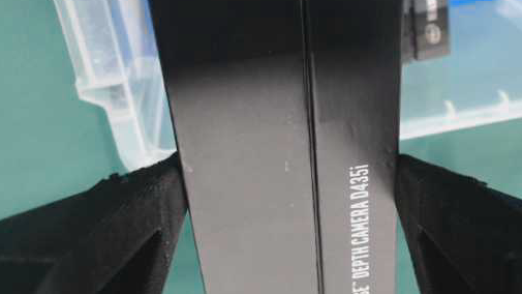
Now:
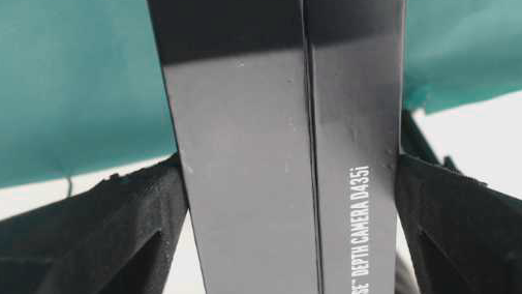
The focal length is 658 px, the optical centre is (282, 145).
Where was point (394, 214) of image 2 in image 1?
moved
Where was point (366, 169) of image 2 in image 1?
moved
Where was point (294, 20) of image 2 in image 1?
moved
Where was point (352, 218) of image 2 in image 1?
moved
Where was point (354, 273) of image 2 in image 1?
moved
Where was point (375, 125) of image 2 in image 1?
moved
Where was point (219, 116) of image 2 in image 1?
moved
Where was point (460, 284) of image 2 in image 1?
on the gripper
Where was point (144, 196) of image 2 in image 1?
on the gripper
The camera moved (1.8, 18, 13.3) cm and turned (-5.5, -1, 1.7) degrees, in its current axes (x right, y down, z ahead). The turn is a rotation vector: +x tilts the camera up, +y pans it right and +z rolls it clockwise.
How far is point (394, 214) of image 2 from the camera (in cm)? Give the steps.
In image 1: it moved, so can't triangulate
Estimated depth ~ 16.4 cm
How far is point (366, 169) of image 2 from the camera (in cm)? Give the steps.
In image 1: it moved, so can't triangulate
Estimated depth ~ 15.6 cm
